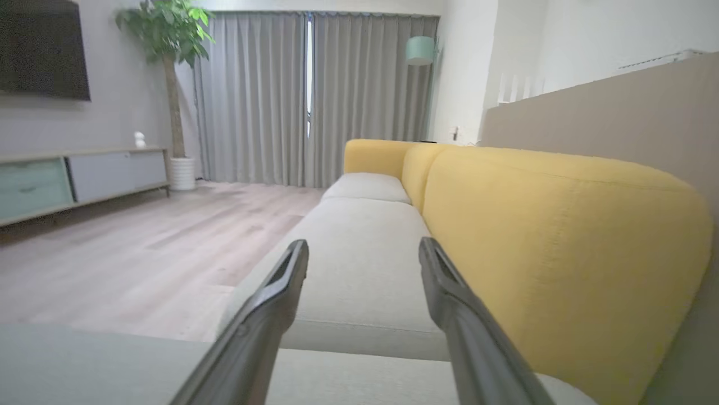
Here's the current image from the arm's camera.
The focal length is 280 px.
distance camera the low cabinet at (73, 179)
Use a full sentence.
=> Seen from the camera, the low cabinet at (73, 179) lies at a depth of 1785mm.
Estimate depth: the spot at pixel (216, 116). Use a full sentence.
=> The spot at pixel (216, 116) lies at roughly 3527mm from the camera.
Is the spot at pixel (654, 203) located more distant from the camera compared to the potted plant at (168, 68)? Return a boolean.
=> False
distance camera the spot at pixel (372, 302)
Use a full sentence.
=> The spot at pixel (372, 302) lies at roughly 591mm from the camera.
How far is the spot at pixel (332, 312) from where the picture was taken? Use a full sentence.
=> The spot at pixel (332, 312) appears at a camera distance of 566mm.
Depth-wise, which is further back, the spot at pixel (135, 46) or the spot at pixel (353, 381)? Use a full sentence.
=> Between the spot at pixel (135, 46) and the spot at pixel (353, 381), the more distant from the lens is the spot at pixel (135, 46).
